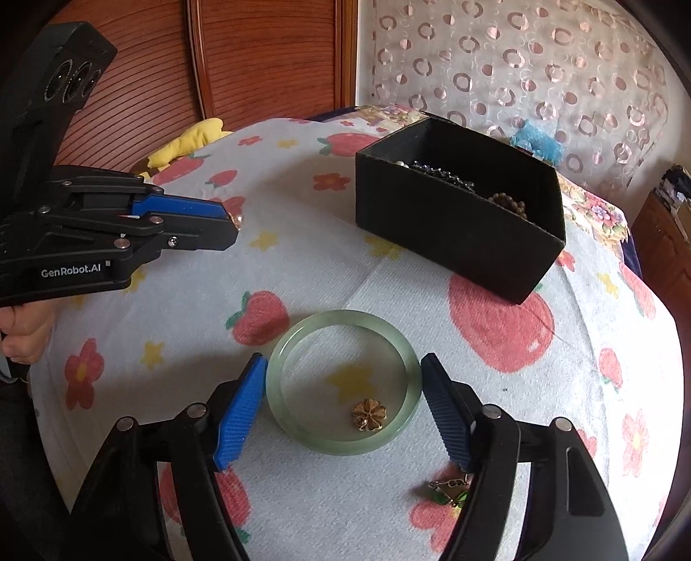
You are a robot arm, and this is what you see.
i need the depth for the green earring 0.085m
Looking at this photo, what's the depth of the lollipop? No lollipop in view
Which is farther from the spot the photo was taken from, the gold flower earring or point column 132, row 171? Point column 132, row 171
